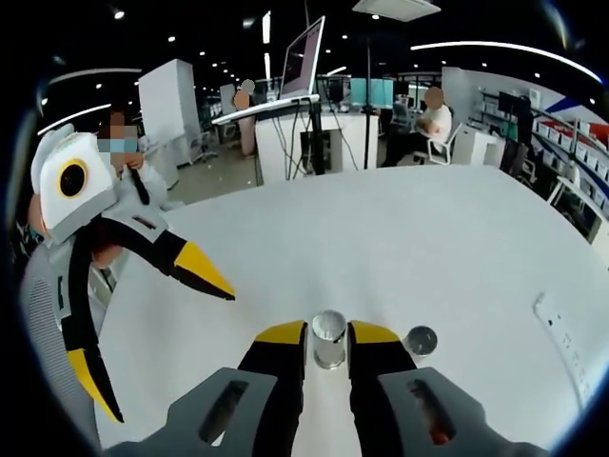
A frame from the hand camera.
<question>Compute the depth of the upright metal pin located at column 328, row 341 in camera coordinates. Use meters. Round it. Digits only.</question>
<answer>0.10</answer>
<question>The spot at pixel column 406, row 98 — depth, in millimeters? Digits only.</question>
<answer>3742</answer>
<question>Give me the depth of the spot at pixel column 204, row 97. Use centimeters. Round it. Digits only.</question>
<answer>327</answer>
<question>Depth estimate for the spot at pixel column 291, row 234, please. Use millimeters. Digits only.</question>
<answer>273</answer>
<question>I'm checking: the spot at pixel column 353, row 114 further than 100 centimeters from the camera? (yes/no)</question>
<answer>yes</answer>
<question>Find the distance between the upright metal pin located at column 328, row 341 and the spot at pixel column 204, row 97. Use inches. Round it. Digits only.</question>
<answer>202</answer>
